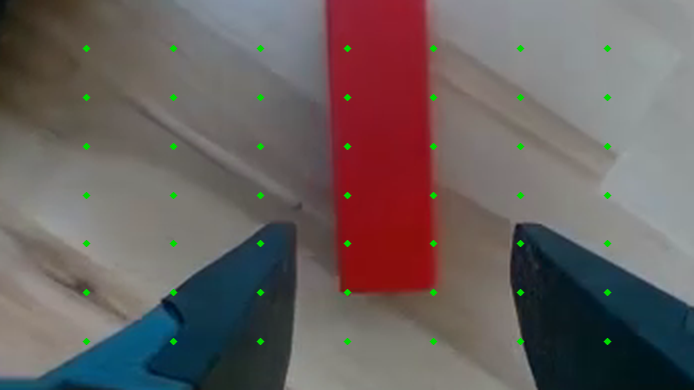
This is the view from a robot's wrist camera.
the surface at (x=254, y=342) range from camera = 3in.
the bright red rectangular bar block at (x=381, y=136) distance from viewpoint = 6in.
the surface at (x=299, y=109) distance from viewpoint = 7in.
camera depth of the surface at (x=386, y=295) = 7in.
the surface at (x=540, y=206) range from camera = 7in.
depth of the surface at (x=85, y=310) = 7in.
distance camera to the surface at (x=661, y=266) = 7in.
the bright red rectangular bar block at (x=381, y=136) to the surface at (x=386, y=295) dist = 2in.
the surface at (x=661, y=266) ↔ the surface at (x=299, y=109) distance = 4in.
